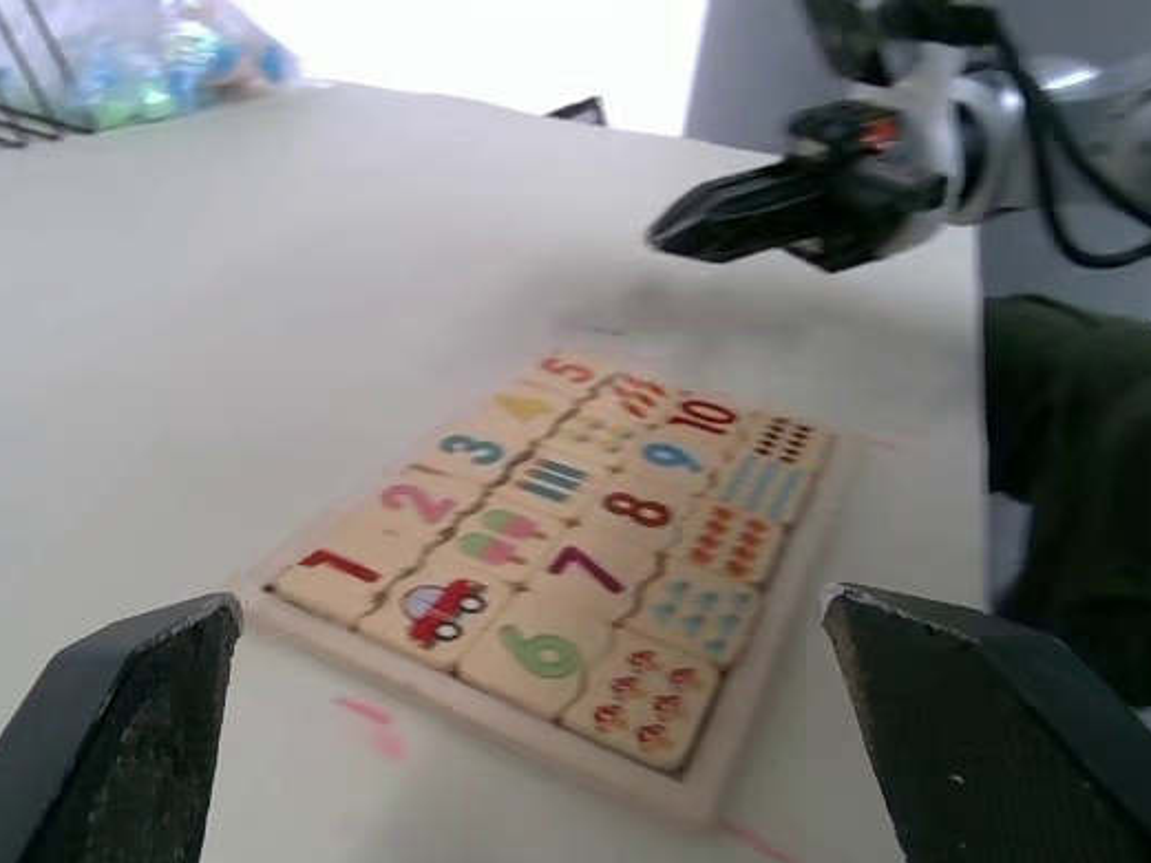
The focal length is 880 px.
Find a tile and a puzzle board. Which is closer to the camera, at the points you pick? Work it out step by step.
Tile: pixel (537, 650), depth ≈ 21.6 cm
Puzzle board: pixel (577, 572), depth ≈ 24.2 cm
Comparison: 21.6 < 24.2
Closer: tile
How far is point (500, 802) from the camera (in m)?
0.182
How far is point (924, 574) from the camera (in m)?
0.262
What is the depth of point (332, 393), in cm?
32.1
